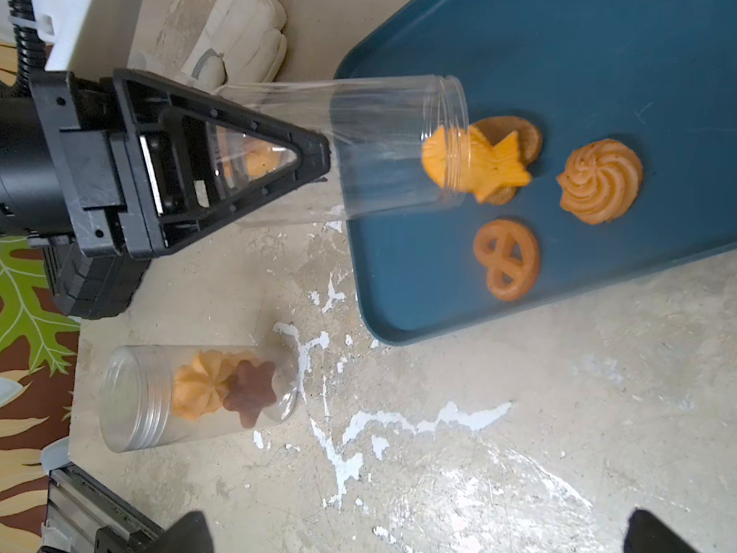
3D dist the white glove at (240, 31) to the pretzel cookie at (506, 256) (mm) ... 364
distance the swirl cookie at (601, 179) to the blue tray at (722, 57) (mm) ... 73
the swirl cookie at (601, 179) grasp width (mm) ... 39
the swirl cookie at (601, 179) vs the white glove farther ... white glove
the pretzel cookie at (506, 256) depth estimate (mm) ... 250
